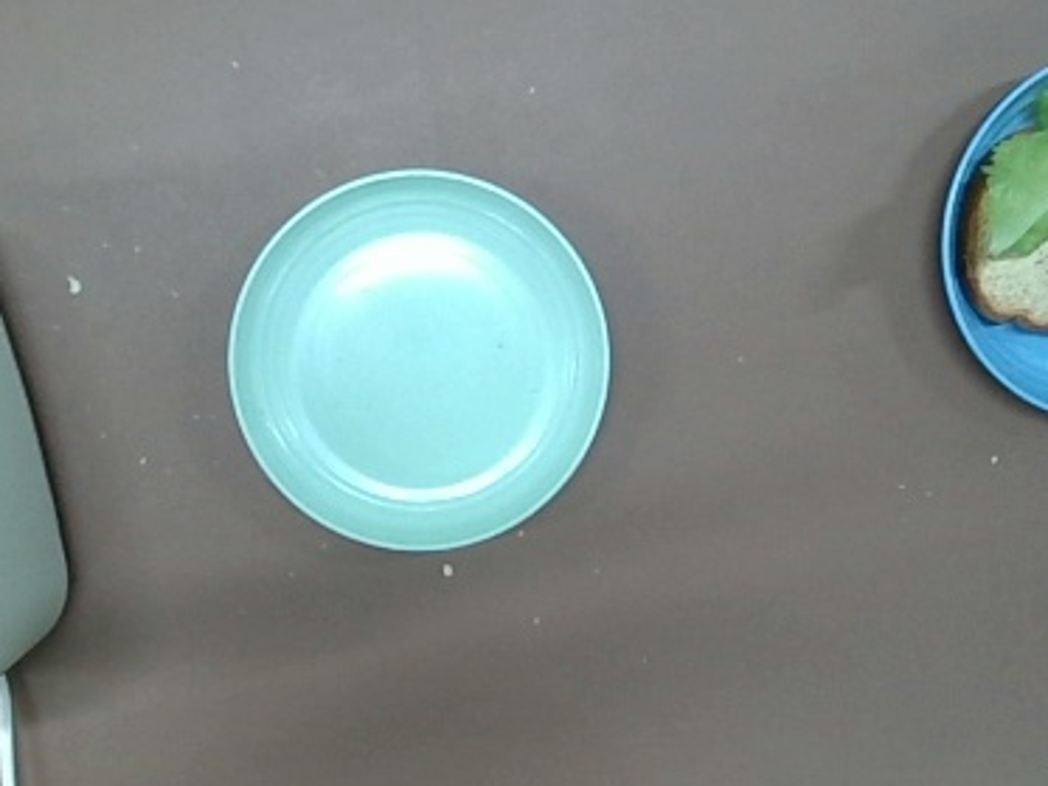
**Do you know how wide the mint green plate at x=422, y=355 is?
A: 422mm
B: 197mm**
B

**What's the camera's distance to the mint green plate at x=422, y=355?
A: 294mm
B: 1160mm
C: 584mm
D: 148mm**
C

